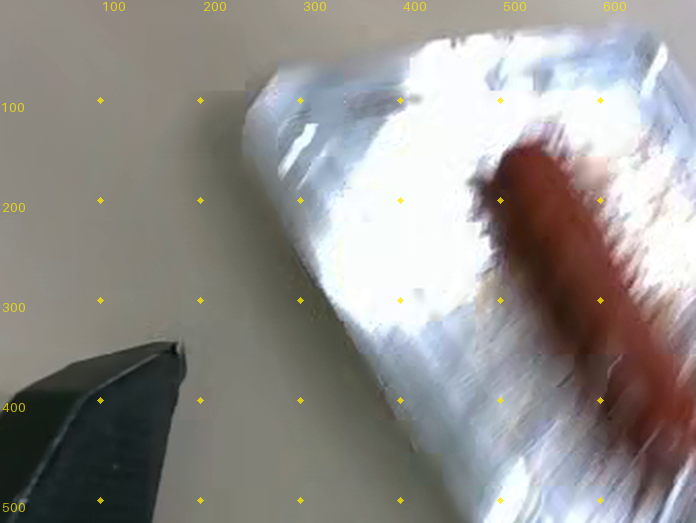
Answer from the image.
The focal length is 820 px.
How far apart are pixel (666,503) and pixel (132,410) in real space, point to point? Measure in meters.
Around 0.131 m.
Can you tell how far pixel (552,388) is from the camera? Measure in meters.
Around 0.169 m.
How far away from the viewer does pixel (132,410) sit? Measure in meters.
Around 0.085 m.
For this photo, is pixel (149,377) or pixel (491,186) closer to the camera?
Pixel (149,377).
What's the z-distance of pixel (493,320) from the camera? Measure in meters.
Around 0.169 m.
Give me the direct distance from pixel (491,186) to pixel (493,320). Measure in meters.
Around 0.037 m.
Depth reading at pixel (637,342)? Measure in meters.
Around 0.181 m.
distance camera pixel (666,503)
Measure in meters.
Around 0.170 m.
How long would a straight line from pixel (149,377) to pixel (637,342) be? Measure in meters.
Around 0.126 m.
